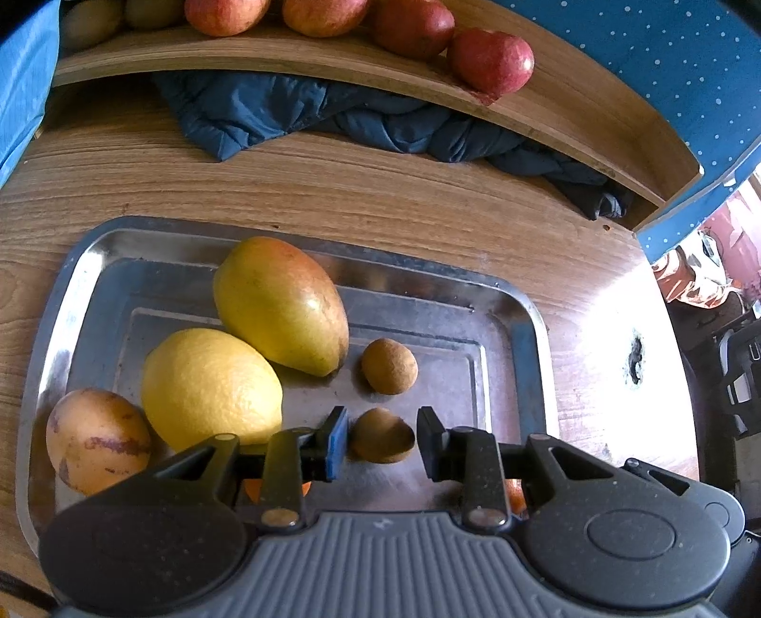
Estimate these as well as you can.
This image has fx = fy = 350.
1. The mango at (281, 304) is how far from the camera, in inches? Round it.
5 in
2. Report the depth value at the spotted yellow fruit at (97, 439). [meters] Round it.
0.10 m
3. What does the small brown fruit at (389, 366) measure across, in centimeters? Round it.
3 cm
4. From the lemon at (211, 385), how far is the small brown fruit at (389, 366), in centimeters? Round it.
9 cm
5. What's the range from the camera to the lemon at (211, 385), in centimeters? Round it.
11 cm
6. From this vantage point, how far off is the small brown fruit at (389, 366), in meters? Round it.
0.17 m
